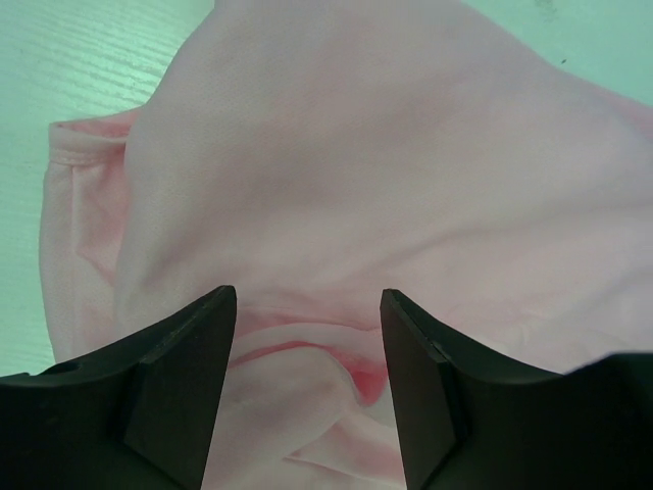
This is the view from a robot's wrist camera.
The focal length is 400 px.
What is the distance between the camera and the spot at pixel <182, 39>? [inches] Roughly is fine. Around 7 in.
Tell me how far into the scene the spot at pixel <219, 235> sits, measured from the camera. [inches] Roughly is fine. 6 in from the camera.
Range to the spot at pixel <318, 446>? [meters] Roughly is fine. About 0.17 m.
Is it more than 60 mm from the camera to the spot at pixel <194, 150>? yes
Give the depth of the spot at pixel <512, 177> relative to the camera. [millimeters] 215 mm.
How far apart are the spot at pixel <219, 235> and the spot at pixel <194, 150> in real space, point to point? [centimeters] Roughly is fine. 3 cm or so.
